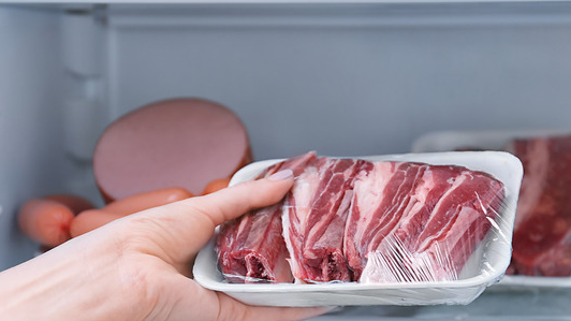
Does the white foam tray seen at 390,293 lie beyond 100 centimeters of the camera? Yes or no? No.
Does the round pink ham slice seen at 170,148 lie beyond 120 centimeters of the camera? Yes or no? No.
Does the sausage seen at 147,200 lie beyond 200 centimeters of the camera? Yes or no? No.
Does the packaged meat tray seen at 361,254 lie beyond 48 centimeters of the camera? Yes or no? Yes.
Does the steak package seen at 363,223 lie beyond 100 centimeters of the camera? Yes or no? No.
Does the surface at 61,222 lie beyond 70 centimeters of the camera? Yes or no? Yes.
